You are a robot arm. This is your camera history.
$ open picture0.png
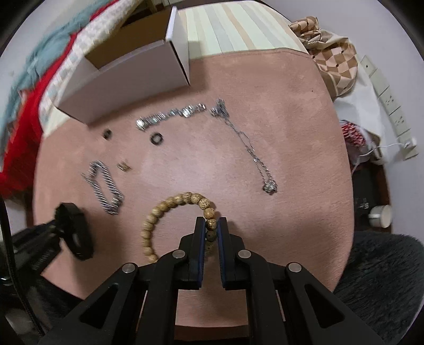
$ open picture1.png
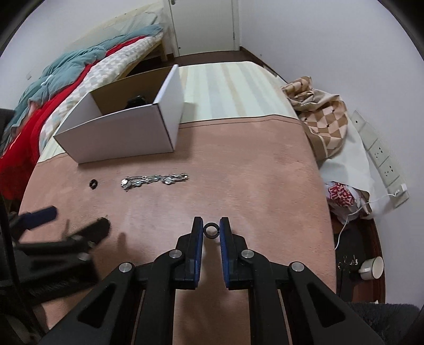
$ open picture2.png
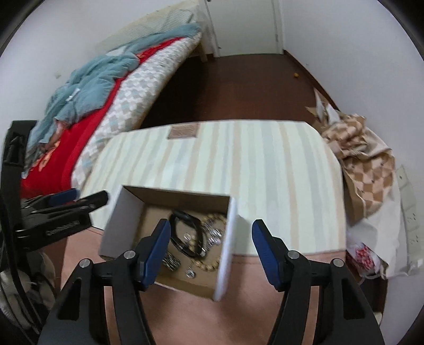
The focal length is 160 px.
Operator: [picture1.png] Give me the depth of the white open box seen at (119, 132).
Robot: around 0.162 m
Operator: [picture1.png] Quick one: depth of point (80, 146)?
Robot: around 0.174 m
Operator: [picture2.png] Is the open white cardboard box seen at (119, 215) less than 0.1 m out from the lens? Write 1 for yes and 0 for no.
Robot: 0
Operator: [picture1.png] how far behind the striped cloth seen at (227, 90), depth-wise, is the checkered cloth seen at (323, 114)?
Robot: around 0.273 m
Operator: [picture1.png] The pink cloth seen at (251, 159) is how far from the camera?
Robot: around 0.182 m
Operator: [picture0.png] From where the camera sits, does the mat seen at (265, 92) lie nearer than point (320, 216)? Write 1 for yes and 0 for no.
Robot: 0
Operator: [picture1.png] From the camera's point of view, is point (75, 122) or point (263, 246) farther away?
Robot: point (75, 122)
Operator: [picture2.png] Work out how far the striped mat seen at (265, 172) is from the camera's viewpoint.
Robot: around 0.273 m
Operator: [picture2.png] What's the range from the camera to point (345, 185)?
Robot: around 0.485 m
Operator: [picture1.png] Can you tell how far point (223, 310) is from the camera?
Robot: around 0.104 m
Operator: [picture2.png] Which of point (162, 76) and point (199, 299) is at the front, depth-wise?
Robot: point (199, 299)
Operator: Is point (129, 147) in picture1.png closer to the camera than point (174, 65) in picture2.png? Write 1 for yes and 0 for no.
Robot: 1
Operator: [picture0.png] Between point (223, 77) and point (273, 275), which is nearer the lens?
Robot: point (273, 275)
